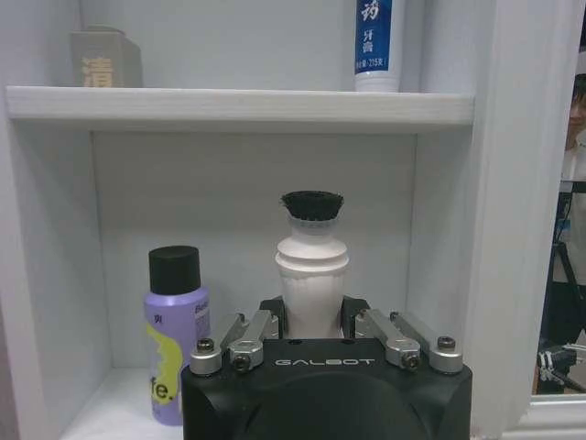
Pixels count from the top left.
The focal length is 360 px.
Determine the distance from the point at (104, 65) to the purple bottle at (175, 335). Use cm. Digits only.
Answer: 18.0
When you look at this photo, can you tell me which of the two, the point at (134, 182) or the point at (104, 65), is positioned farther away from the camera that took it?
Answer: point at (134, 182)
Has the purple bottle at (175, 335) got more than 45 cm of space between it and the camera?
Answer: No.
Would you say the point at (21, 232) sits under 46 cm away from the camera?
Answer: Yes.
Verify: the point at (535, 400) has smaller depth from the camera than the point at (236, 86).
Answer: Yes.
how far between the point at (236, 86) and the point at (535, 400)
Use cm. Digits only.
Answer: 30.8
Is the gap between the camera and the point at (39, 130) smaller than 30 cm?
Answer: Yes.
